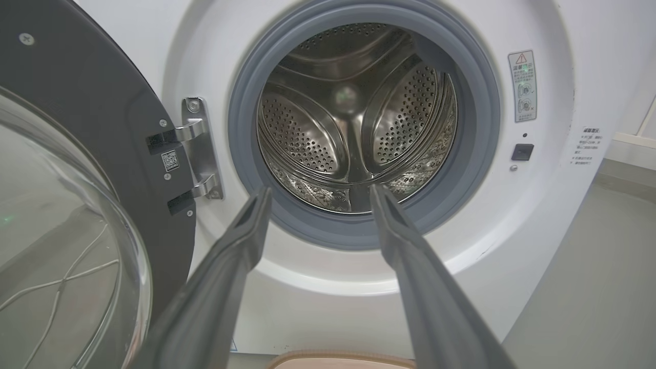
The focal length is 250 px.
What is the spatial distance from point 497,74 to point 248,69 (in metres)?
0.284

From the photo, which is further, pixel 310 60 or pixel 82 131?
pixel 310 60

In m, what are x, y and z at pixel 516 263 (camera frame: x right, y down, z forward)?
(0.294, 0.131, 0.382)

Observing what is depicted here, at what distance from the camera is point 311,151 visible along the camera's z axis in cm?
75.9

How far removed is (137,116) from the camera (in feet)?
0.778

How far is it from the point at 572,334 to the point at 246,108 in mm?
870

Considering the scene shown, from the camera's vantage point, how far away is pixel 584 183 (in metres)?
0.315

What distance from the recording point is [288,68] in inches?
25.03

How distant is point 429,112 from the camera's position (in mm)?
700

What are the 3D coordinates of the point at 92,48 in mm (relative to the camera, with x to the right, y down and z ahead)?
(-190, -106, 195)

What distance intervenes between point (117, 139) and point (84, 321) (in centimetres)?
17.0

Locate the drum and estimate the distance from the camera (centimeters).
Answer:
(354,118), 69.9 centimeters

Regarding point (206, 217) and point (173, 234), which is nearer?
point (173, 234)

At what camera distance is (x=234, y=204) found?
14.81 inches

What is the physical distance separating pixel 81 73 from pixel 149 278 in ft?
0.563

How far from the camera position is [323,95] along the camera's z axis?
67.0 cm

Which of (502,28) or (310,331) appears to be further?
(310,331)

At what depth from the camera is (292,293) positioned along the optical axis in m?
0.430
